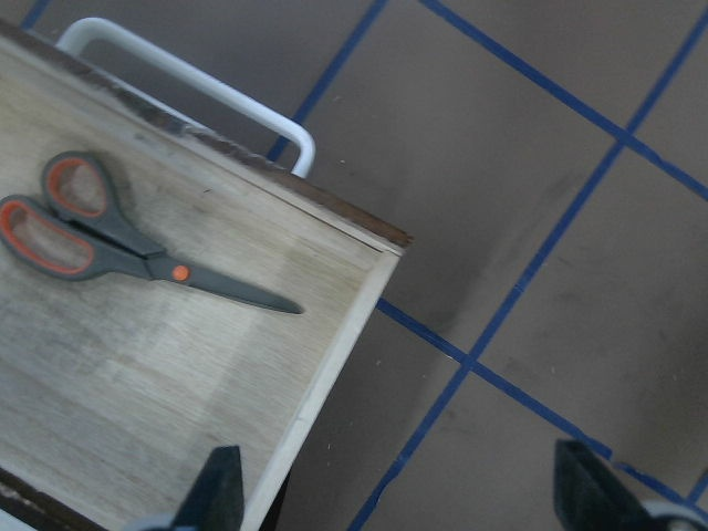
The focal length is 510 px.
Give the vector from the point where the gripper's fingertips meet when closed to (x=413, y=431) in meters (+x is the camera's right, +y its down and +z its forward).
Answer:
(0.039, 0.087, 0.293)

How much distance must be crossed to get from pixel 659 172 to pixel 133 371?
450mm

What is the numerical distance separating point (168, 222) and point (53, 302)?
0.289 feet

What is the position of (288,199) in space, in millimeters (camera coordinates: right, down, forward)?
(-39, -40, 299)

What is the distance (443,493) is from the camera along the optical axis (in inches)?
17.92

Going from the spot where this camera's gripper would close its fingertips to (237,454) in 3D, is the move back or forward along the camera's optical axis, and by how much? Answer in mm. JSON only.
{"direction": "back", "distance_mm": 19}

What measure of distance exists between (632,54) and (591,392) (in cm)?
29.6

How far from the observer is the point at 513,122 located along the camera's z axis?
44.4cm

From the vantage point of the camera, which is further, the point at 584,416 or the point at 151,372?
the point at 584,416

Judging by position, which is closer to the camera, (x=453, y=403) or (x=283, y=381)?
(x=283, y=381)

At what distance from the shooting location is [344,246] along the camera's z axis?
321 millimetres

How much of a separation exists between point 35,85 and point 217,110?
142 millimetres

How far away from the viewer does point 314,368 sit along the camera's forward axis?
1.106 ft

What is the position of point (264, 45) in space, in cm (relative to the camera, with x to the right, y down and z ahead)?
(-7.8, -19.1, 44.1)

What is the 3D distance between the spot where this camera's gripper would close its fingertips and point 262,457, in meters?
0.194

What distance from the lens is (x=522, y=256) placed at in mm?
448

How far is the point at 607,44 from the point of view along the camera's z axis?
441mm

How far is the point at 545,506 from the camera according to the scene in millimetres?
456

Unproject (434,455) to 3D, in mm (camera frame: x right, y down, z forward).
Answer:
(70, 166, 454)

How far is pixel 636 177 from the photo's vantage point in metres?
0.446

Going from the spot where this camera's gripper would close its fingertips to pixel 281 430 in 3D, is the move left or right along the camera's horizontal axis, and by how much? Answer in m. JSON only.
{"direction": "left", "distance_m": 0.060}

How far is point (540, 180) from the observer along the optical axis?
1.463 ft

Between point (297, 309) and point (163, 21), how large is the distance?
0.949ft

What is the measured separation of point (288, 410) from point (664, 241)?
35.4 cm

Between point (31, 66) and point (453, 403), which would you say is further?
point (453, 403)
